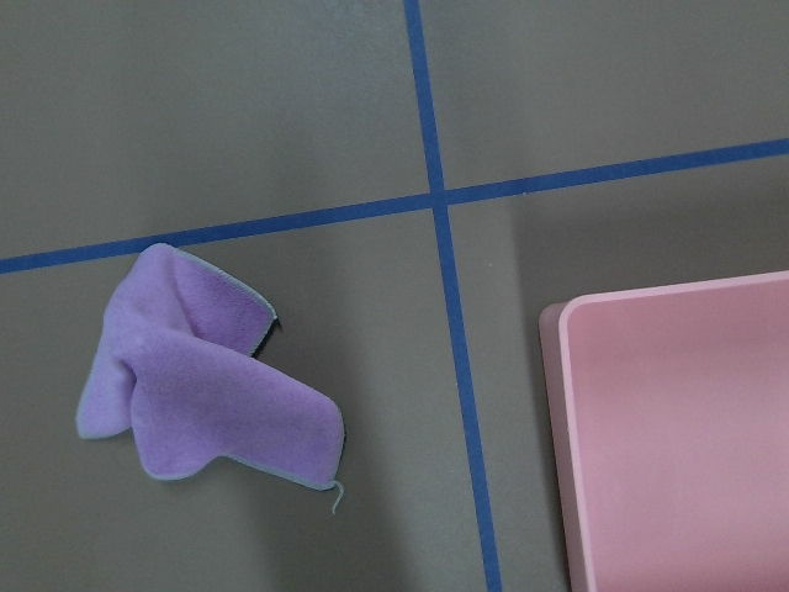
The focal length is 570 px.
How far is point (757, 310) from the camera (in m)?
0.367
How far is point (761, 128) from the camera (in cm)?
37.1
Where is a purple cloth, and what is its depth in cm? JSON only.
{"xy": [174, 376], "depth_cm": 31.3}
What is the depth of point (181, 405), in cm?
33.4
